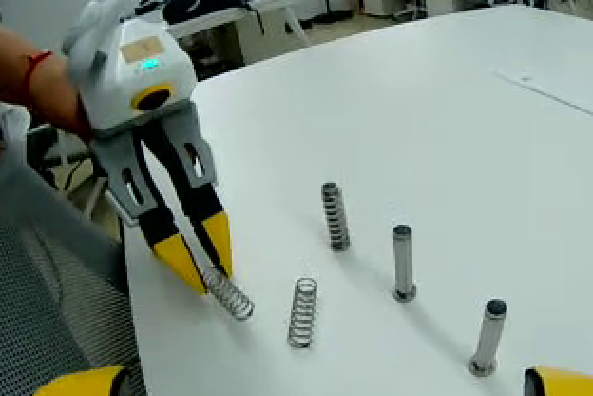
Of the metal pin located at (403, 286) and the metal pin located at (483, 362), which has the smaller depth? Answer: The metal pin located at (483, 362)
